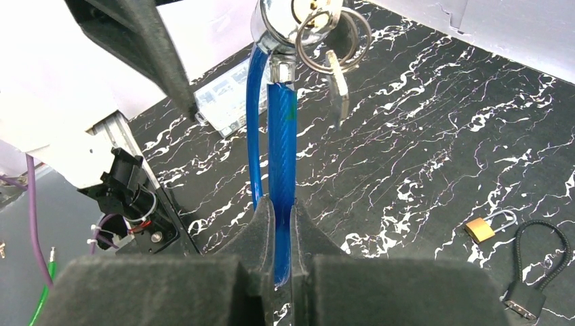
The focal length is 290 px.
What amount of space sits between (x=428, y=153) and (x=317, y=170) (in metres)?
0.195

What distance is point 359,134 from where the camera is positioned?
563 mm

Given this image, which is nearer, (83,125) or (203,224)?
(203,224)

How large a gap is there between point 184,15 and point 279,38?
705mm

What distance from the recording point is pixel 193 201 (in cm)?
55.4

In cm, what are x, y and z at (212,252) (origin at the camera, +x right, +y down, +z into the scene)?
(-12.5, 14.3, 48.8)

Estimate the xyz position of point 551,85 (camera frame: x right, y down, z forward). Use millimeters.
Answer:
(488, -148, 538)

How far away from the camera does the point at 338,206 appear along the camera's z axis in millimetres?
490

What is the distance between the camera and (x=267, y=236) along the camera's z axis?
0.094 meters

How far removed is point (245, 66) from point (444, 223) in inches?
20.48

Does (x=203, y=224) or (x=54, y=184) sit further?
(x=54, y=184)

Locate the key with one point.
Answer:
(338, 87)

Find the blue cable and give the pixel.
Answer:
(281, 156)

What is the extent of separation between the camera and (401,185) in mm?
489

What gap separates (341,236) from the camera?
0.462 m

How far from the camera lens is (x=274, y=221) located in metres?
0.111

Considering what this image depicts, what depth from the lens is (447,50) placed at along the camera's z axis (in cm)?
63.9

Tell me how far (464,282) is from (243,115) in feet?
2.006
